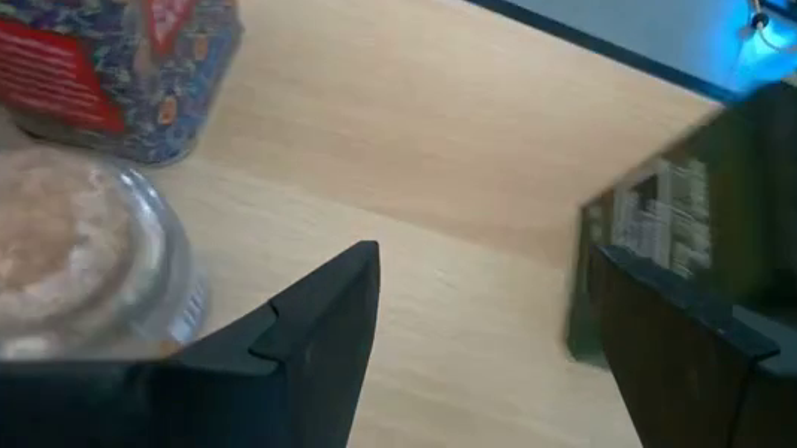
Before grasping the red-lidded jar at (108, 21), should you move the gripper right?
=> no
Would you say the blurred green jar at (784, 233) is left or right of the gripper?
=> right
